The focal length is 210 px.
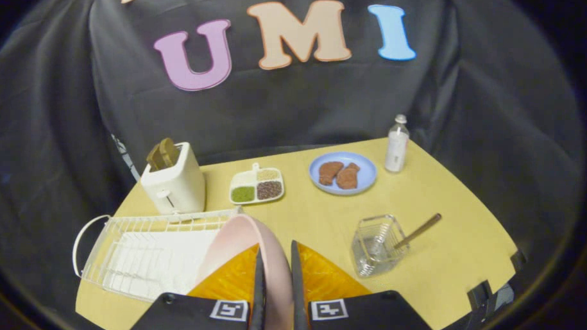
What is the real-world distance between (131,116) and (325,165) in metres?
0.831

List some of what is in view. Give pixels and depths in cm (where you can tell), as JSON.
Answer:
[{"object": "spoon", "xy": [418, 232], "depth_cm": 25.7}, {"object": "table", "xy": [443, 245], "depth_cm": 34.0}, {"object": "plate", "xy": [245, 245]}, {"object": "dish rack", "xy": [149, 252], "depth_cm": 39.8}, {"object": "basket", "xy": [376, 243], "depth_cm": 37.0}, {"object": "toaster", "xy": [174, 185], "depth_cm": 43.0}]

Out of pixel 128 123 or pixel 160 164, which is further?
pixel 128 123

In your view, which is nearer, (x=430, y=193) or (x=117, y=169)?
(x=430, y=193)

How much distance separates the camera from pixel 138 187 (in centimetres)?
67.7

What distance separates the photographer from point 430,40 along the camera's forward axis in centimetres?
57.8

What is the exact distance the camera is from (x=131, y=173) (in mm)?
806

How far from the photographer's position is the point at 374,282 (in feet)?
1.019

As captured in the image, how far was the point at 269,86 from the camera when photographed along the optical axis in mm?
733

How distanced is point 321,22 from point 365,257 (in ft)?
2.701

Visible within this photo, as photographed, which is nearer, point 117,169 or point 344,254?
point 344,254

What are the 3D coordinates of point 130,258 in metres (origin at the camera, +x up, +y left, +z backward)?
(-0.286, 0.423, -0.371)

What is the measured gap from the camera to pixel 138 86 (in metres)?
0.624

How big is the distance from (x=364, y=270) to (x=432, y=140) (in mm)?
805

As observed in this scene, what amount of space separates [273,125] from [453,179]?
2.296 feet

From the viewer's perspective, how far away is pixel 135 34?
1.572 feet

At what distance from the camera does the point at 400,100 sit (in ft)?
2.468

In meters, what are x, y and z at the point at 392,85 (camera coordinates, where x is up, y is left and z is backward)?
(0.366, -0.403, -0.727)
